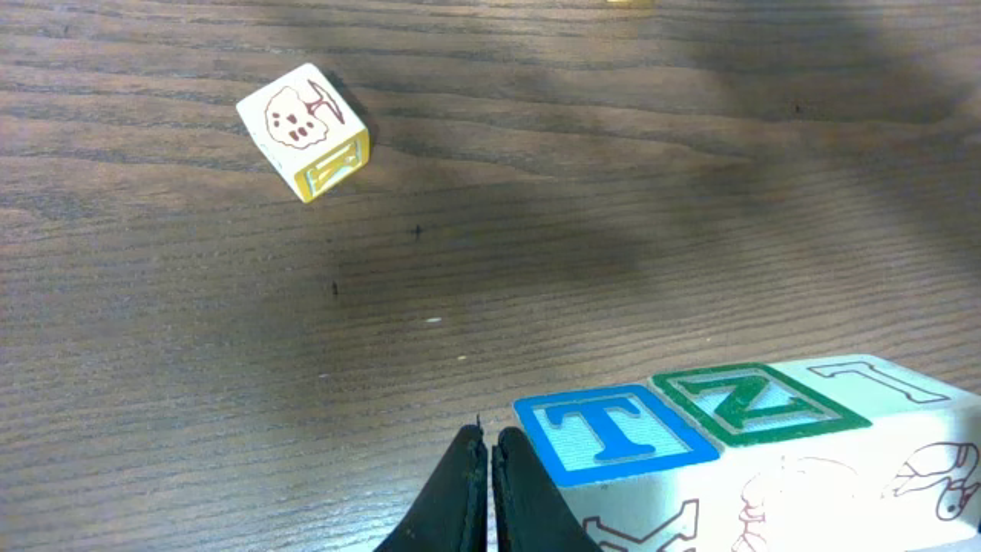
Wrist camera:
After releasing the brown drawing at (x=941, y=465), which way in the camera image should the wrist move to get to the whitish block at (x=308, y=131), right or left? Left.
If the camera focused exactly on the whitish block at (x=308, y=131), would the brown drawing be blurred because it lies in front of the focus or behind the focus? In front of the focus.
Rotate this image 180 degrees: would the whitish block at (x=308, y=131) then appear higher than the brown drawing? No.
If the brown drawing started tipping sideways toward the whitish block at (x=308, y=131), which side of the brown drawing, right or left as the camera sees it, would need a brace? Left.
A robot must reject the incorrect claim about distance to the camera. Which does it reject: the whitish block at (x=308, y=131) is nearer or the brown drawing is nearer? The whitish block is nearer.
